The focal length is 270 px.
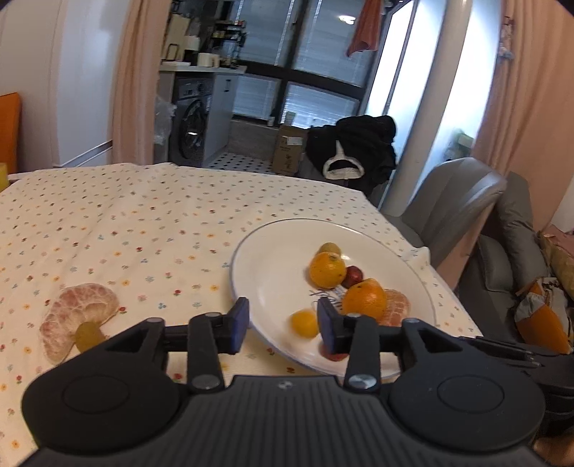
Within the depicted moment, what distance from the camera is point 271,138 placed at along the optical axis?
8.449 ft

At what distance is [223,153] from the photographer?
8.624 ft

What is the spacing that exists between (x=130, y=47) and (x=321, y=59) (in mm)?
2020

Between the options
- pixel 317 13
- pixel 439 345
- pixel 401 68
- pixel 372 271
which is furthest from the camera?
pixel 317 13

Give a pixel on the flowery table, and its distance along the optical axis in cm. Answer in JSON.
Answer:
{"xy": [144, 223], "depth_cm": 30.3}

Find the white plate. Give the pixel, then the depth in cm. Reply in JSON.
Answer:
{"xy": [273, 259], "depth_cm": 27.8}

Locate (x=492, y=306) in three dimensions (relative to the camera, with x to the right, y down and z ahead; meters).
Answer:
(0.944, 0.300, 0.918)

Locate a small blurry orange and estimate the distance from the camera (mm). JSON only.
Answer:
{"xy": [304, 323], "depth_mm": 214}

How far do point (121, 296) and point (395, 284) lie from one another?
0.288 metres

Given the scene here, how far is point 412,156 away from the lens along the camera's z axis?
1140mm

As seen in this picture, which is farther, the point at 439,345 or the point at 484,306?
the point at 484,306

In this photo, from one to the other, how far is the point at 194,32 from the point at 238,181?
2434mm

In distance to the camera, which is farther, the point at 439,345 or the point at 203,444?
the point at 439,345

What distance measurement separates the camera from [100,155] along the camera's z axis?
0.881 metres

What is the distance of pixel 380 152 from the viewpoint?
3.601ft

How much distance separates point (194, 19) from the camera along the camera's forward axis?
1.774 meters

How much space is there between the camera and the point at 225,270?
27.0 centimetres

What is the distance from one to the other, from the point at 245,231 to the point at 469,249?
46.75 inches

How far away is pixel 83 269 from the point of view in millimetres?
215

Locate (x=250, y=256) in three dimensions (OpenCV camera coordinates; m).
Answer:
(-0.032, 0.015, 0.256)

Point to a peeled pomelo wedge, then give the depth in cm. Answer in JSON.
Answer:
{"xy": [77, 316], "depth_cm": 16.4}
